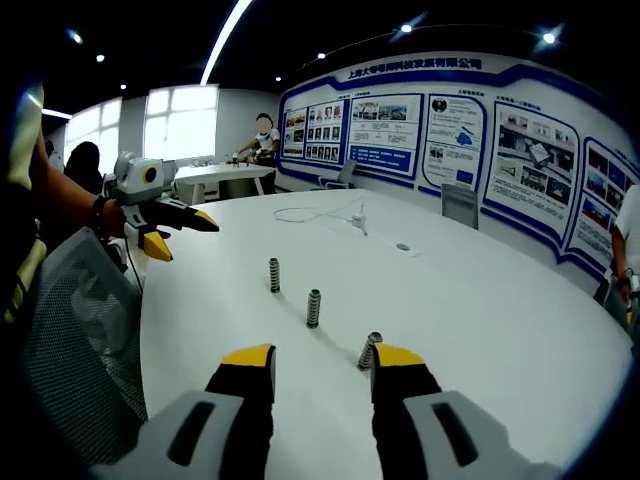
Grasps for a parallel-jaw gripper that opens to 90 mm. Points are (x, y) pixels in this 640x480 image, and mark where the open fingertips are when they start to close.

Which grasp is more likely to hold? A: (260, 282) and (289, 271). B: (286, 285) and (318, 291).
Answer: A

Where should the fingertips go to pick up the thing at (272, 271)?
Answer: [[266, 283], [282, 270]]

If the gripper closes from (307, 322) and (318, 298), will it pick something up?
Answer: Yes

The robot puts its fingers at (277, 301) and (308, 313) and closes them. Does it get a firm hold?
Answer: No

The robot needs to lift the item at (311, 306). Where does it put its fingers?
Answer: [[294, 304], [333, 315]]

